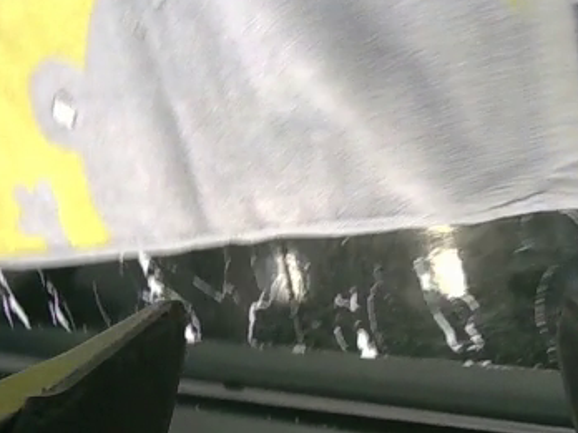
As the crow flies, the surface at 176,277 to the surface at 567,236 is 7.4 inches.
For the surface at 95,95 versus the surface at 567,236, the deeper object is the surface at 95,95.
Measured from the camera, the surface at 67,146 is 13.0 inches away.
Behind the surface at 510,45, at a greater camera distance, sits the surface at 176,277, by 4.8 inches.
The z-distance from the camera to the surface at 336,248 is 10.8 inches.
The range from the camera to the surface at 487,113 is 8.7 inches.
